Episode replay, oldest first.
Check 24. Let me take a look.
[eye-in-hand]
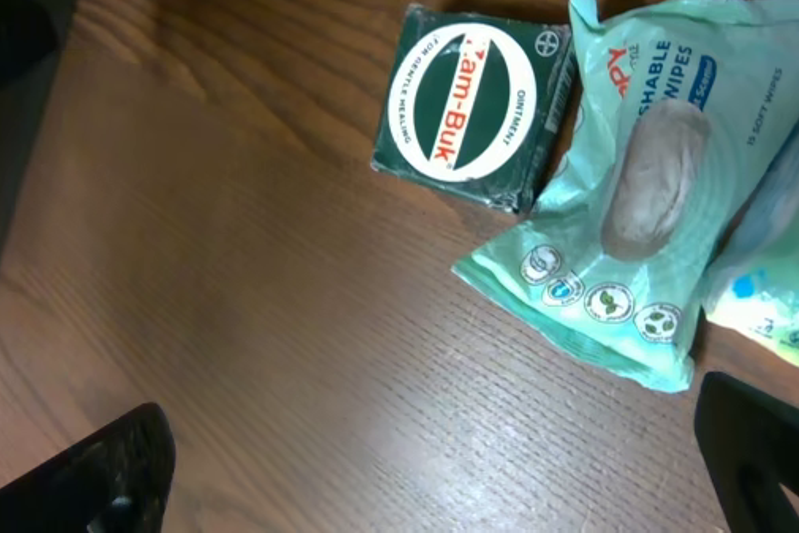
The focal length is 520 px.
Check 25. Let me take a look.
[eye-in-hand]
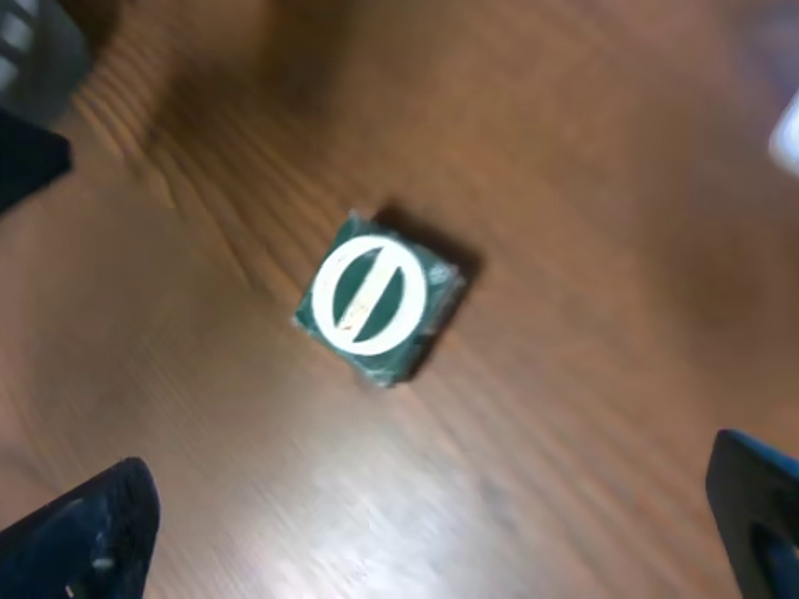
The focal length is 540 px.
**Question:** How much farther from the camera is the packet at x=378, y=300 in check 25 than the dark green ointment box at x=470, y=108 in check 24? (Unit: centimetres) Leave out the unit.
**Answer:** 7.1

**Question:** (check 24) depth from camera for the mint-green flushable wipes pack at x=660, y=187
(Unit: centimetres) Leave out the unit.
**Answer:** 14.4

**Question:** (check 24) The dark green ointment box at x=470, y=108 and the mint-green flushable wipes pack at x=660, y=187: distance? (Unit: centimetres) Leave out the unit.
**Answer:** 7.0

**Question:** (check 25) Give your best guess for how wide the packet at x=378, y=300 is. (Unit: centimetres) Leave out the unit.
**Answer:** 6.6

